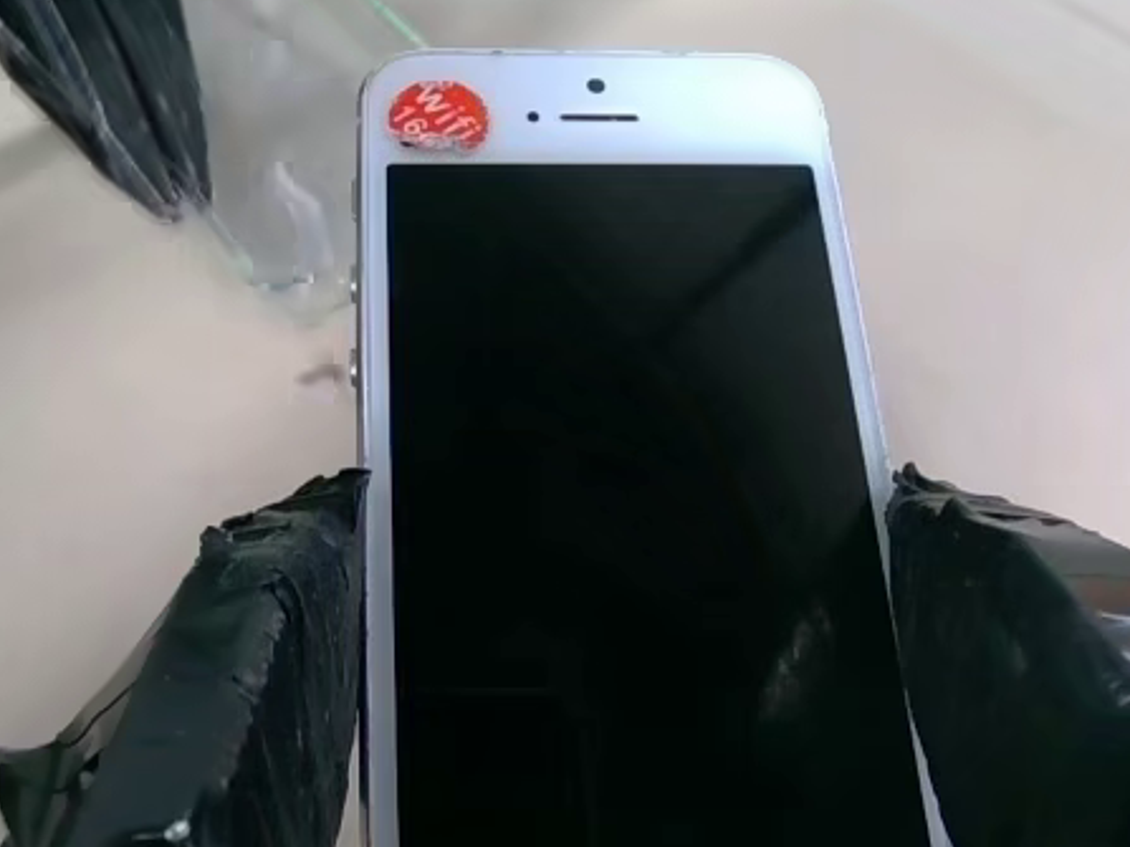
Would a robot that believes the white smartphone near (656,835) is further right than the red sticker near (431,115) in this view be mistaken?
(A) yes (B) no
B
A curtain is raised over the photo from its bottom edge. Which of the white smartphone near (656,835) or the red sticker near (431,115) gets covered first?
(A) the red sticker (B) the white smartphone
B
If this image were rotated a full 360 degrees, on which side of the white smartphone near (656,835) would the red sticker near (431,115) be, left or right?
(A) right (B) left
B
